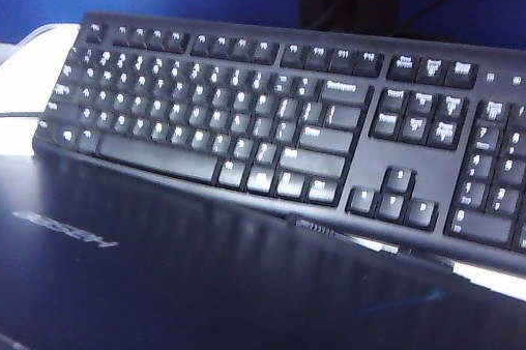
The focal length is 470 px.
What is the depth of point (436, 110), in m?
0.321
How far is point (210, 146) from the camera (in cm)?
36.7
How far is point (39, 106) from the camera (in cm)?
48.9
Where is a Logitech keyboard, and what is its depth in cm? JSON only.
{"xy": [424, 146], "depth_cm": 31.8}
